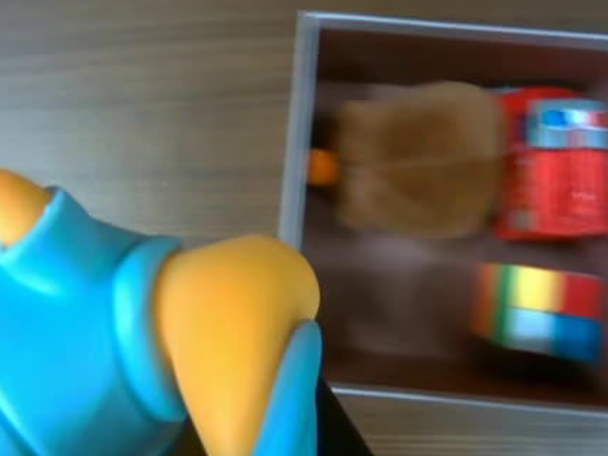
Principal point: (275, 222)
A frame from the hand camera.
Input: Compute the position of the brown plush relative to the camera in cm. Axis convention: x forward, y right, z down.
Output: (24.8, 7.8, -4.0)
